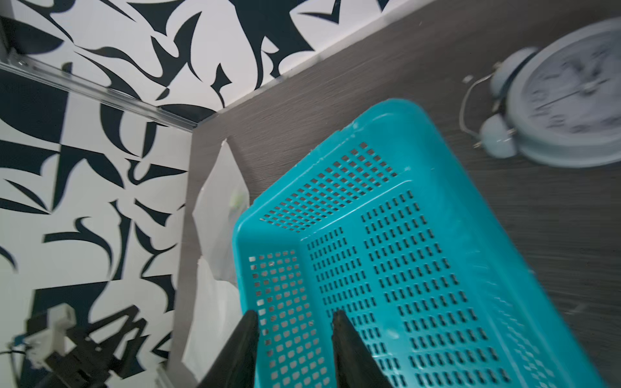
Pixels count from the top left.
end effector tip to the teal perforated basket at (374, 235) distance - 19.5 centimeters
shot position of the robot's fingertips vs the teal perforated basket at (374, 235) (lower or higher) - lower
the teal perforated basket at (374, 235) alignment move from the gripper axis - 9.0 centimeters right, 7.2 centimeters down
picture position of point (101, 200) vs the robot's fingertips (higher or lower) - higher
